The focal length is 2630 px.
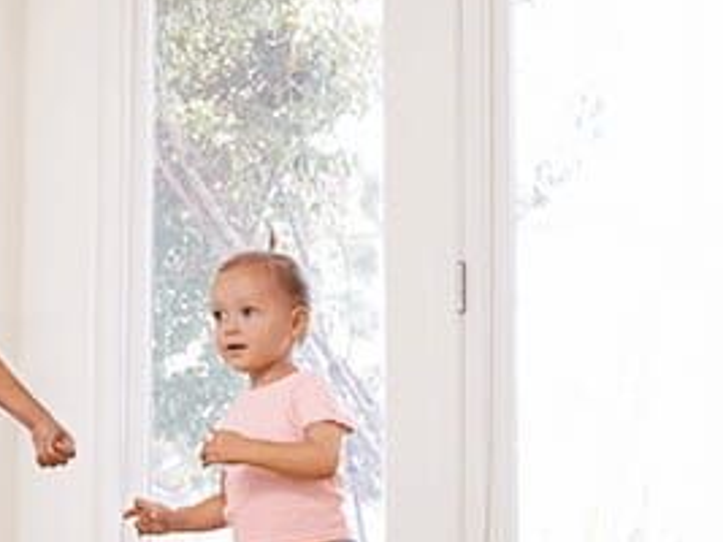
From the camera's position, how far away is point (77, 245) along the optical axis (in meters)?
5.87

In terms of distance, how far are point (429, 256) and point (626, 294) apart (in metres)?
0.43

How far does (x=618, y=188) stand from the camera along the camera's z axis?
5.48m

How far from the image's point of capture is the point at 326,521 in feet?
11.8

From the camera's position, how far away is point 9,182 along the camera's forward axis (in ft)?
19.4

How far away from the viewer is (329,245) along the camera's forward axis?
5703mm

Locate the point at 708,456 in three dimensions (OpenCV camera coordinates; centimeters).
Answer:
(70, 38, 529)

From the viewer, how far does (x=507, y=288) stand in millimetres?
5480

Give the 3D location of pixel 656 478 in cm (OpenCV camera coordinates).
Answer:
(60, 42, 533)

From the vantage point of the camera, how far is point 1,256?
585cm

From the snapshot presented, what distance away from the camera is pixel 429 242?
554 cm

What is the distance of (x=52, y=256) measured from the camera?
232 inches

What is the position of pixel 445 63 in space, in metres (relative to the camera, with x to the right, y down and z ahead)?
(0.18, -0.44, 5.59)
